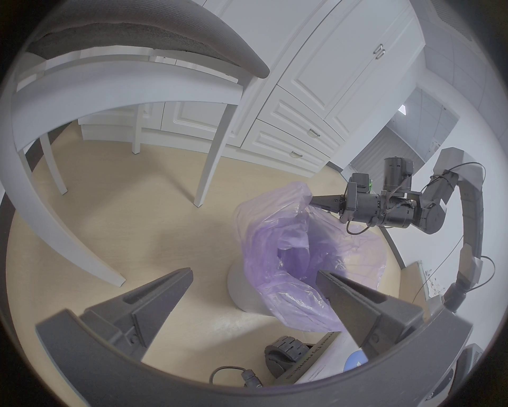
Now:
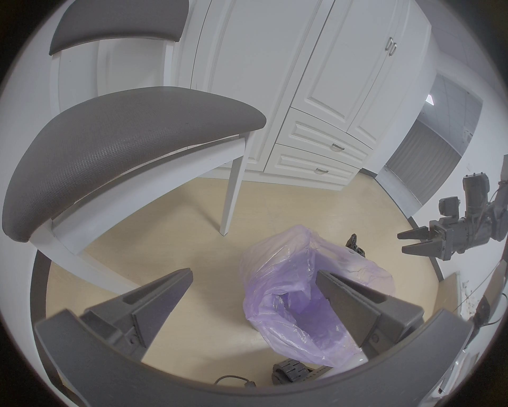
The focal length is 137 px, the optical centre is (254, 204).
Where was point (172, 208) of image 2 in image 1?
[140, 176]
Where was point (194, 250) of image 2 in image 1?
[165, 222]
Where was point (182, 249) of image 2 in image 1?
[151, 220]
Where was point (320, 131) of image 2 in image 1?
[300, 114]
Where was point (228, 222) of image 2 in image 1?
[205, 190]
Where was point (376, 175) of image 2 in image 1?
[342, 170]
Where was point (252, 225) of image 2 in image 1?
[228, 199]
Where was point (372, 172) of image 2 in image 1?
[338, 167]
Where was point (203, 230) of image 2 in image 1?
[176, 200]
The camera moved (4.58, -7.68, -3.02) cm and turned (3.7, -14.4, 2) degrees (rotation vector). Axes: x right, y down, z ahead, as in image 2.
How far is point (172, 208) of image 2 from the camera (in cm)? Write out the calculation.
Same point in image 1: (140, 176)
Lens distortion: too large to triangulate
Estimated depth ≈ 53.1 cm
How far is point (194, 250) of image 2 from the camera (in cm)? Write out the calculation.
Same point in image 1: (165, 222)
Lens distortion: too large to triangulate
Estimated depth ≈ 45.1 cm
